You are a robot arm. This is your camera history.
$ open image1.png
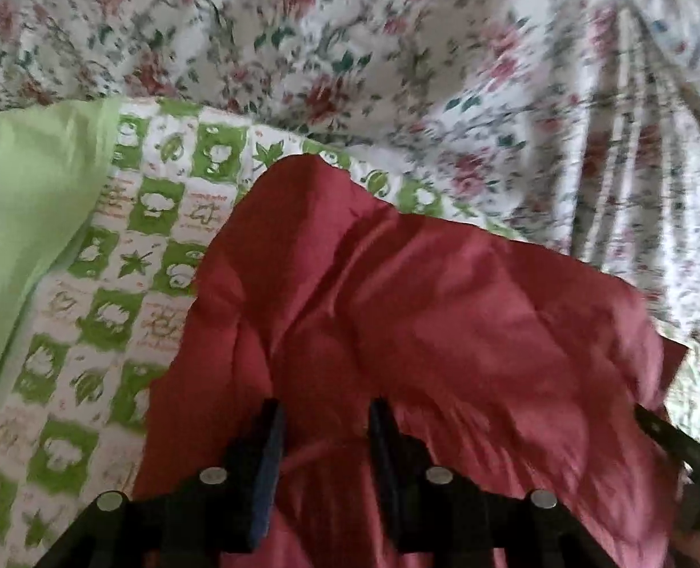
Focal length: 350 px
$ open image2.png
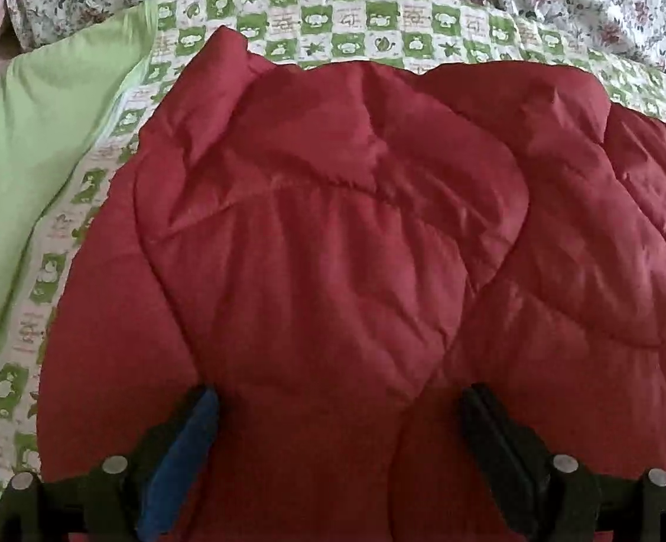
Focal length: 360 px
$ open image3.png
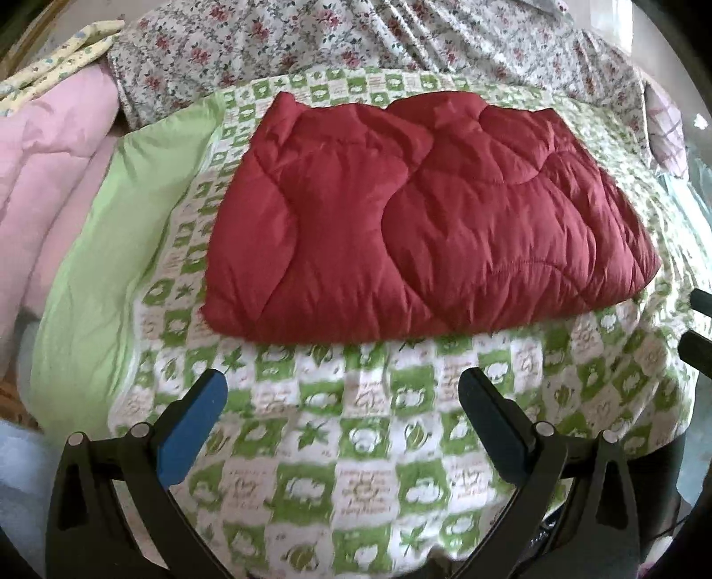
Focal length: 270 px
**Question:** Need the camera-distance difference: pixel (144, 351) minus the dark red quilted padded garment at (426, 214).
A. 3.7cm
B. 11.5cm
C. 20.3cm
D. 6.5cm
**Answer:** D

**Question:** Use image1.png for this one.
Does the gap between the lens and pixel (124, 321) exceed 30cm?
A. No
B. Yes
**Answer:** A

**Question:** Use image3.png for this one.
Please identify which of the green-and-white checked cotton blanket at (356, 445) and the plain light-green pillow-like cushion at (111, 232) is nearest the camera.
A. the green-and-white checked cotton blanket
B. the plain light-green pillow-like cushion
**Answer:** A

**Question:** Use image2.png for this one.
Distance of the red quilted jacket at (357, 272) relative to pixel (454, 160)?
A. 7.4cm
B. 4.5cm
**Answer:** A

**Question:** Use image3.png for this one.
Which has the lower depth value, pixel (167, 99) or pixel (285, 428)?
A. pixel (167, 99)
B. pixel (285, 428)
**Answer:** B

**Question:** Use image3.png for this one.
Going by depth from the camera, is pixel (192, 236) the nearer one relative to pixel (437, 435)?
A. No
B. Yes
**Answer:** A

